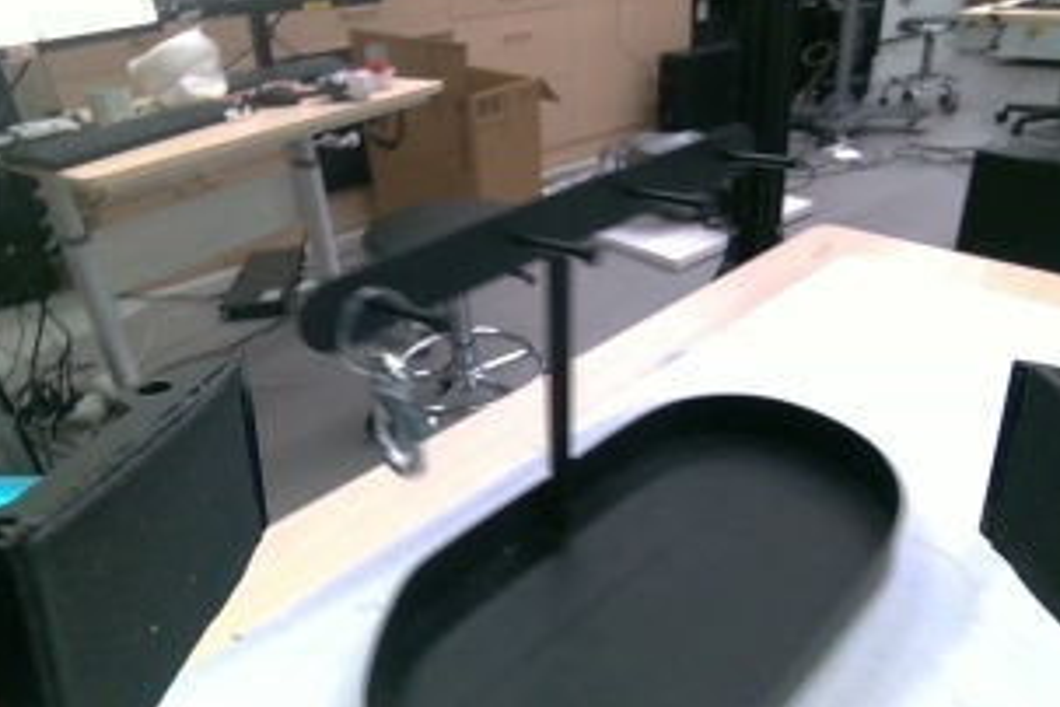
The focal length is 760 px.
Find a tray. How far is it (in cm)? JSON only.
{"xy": [645, 624], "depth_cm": 34.5}
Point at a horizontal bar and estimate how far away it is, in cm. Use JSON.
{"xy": [540, 232], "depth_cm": 29.3}
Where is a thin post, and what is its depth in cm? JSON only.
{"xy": [557, 400], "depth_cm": 35.6}
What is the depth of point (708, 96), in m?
3.278
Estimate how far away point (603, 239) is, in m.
2.465
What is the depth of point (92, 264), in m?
1.518
